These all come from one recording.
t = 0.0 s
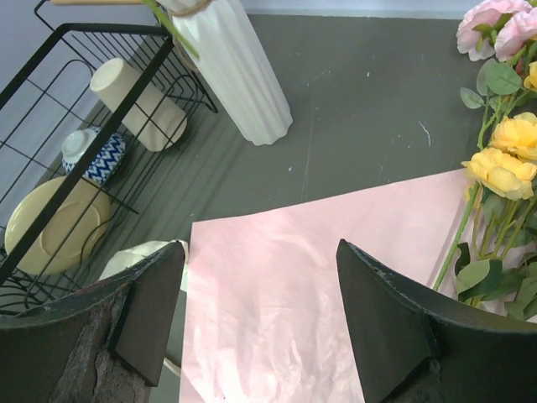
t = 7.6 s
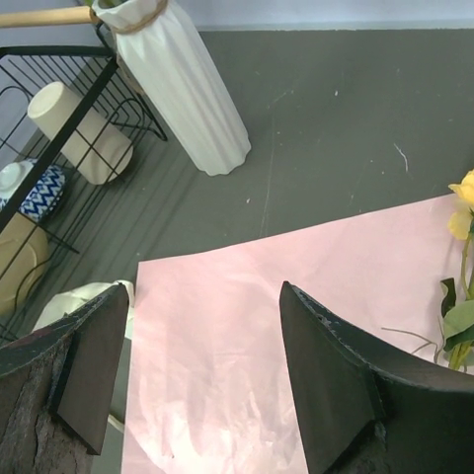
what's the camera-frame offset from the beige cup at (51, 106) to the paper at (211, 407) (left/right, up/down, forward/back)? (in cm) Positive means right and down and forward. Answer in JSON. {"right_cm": 19.5, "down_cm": 32.5, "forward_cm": -9.4}
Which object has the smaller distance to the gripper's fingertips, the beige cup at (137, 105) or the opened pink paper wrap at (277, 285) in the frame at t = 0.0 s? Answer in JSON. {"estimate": "opened pink paper wrap"}
